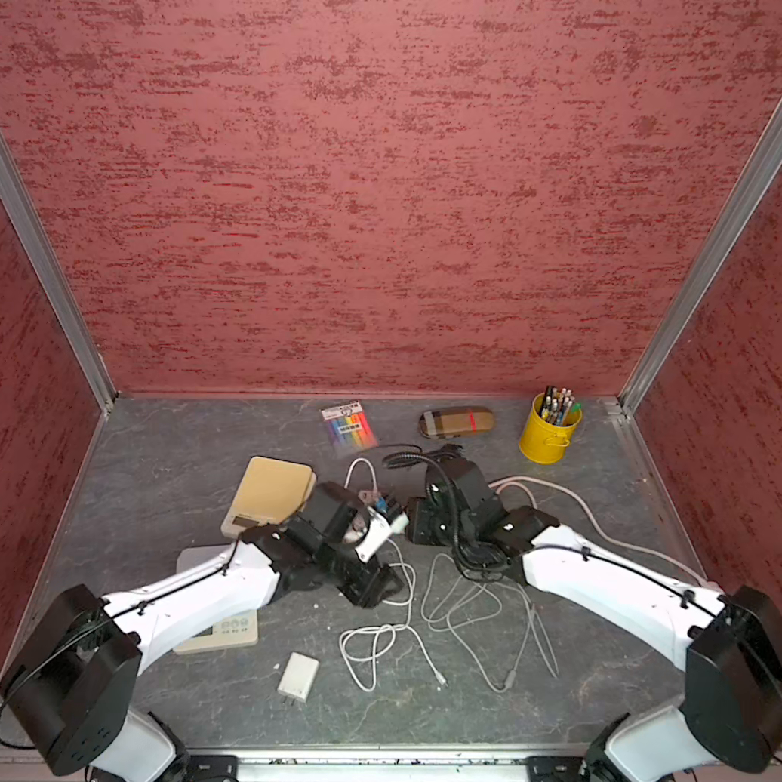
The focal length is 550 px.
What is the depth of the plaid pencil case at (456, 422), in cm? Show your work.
Edge pixels: (417, 426), (496, 418)
Physical span ≈ 17.5 cm
Apparent span = √((496 - 417)² + (426 - 418)²) = 79 px
Depth = focal length · physical span / apparent span = 550 · 17.5 / 79 = 121.8 cm
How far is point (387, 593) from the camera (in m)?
0.782
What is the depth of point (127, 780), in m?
0.613
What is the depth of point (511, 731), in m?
0.804
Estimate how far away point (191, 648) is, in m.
0.856
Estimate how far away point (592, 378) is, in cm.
123.2
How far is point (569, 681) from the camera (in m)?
0.849
